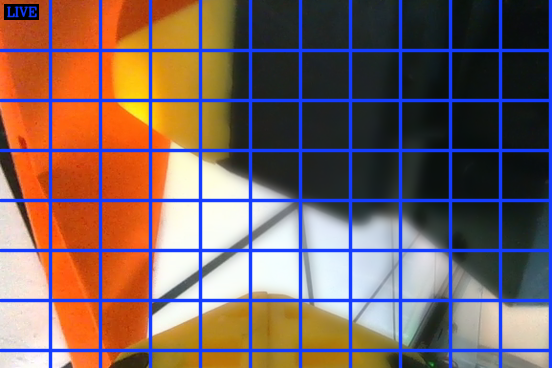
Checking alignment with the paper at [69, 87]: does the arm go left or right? Left.
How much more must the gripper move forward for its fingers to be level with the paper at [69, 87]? 0.7 inches.
